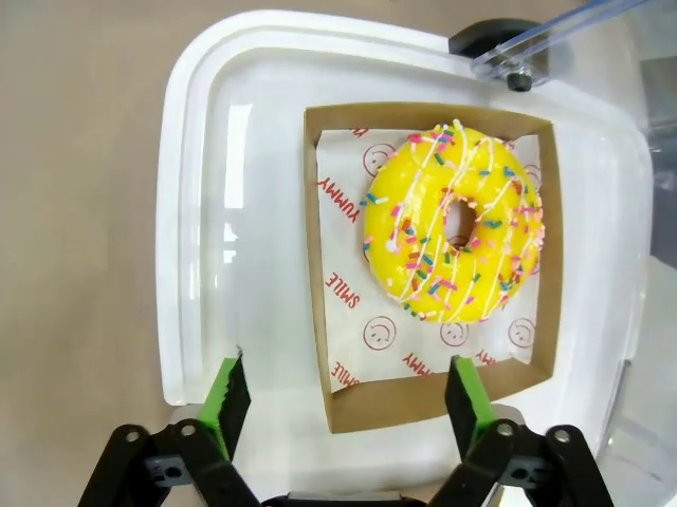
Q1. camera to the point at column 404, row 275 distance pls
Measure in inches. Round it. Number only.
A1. 6

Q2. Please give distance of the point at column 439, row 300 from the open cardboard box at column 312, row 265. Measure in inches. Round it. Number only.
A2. 2

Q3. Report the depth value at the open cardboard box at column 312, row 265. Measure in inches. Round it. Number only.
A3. 7

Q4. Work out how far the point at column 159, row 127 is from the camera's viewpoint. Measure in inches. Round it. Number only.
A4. 6

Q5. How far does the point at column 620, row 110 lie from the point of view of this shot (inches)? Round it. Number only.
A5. 8

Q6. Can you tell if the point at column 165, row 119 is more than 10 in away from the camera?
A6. no

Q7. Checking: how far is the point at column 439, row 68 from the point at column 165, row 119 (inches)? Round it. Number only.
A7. 5

